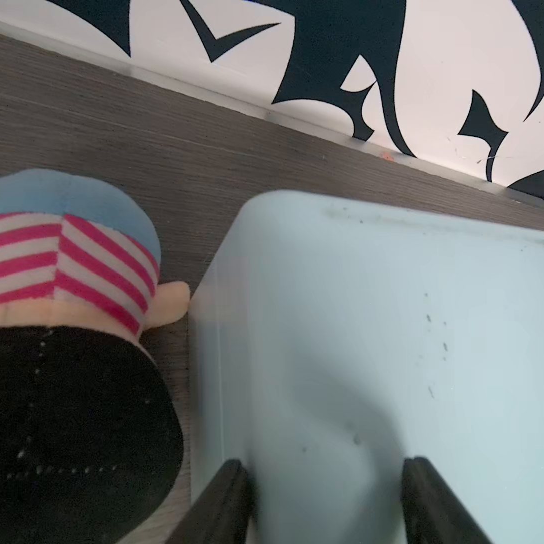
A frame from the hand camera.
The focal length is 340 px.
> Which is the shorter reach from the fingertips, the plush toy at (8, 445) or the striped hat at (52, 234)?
The plush toy.
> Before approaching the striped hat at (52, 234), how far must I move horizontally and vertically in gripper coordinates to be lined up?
Left by 11.8 cm and up by 4.1 cm.
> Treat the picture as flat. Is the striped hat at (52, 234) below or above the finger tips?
Above.
